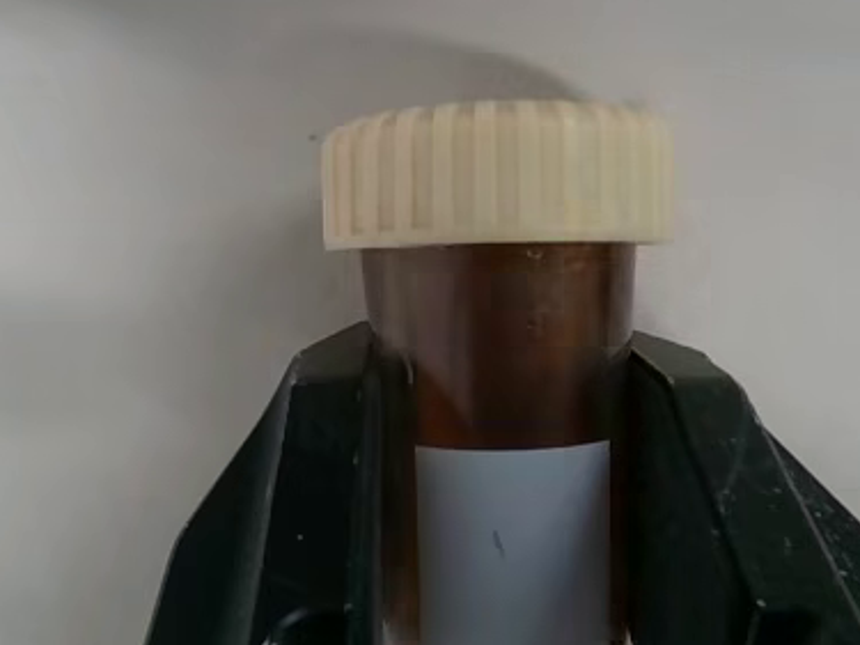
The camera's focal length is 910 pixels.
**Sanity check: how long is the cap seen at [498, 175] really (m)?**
Approximately 0.032 metres

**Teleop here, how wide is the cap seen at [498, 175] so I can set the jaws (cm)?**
Approximately 1.2 centimetres

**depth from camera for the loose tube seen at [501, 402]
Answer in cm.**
Approximately 7.8 centimetres

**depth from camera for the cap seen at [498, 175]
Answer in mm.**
Approximately 74 millimetres

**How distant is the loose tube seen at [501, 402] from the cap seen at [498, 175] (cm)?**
Approximately 2.0 centimetres

